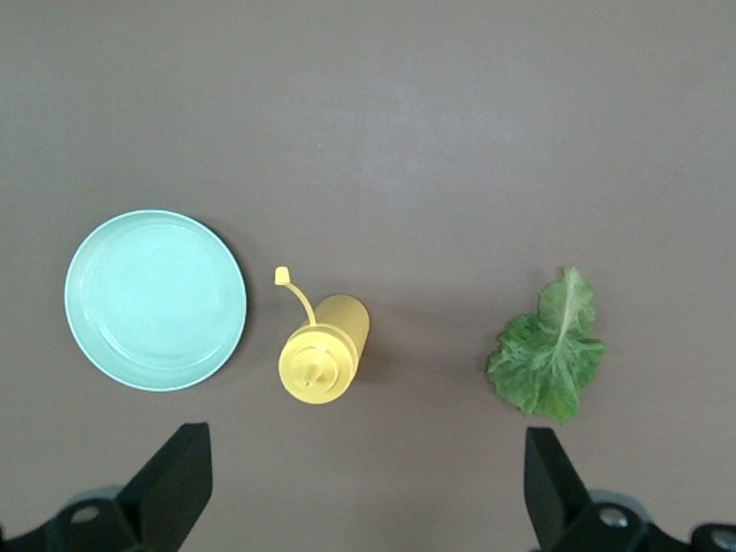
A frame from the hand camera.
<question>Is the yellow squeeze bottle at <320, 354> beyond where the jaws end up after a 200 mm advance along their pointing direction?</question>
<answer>Yes</answer>
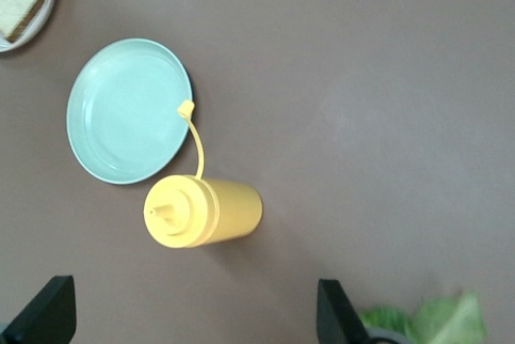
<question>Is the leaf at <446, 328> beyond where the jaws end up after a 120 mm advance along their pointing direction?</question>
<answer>Yes</answer>
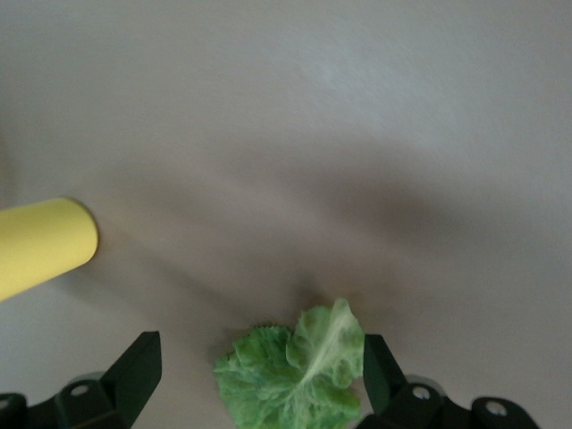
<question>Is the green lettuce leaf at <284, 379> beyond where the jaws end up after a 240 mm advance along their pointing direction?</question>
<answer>No</answer>
